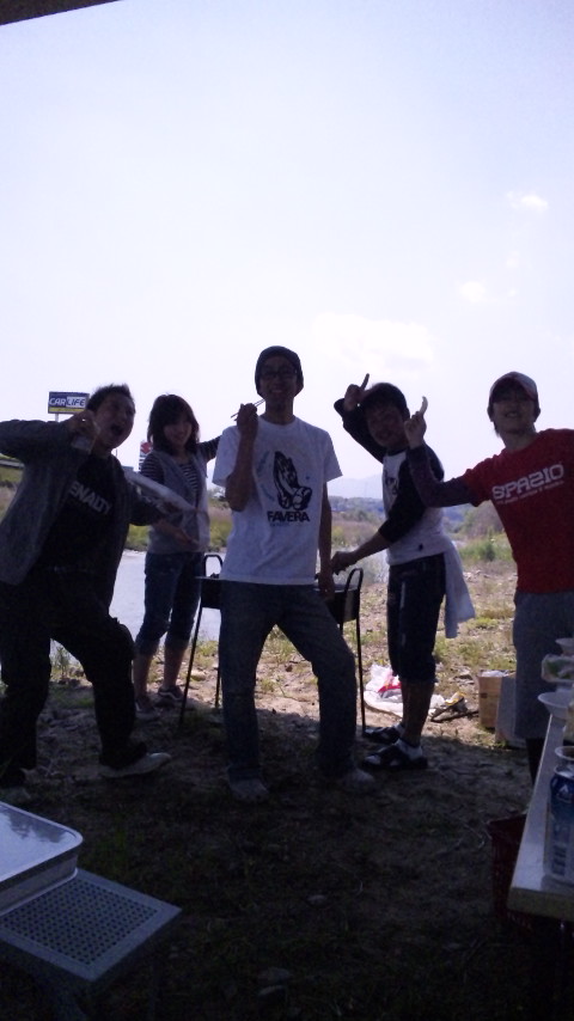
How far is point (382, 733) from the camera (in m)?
3.52
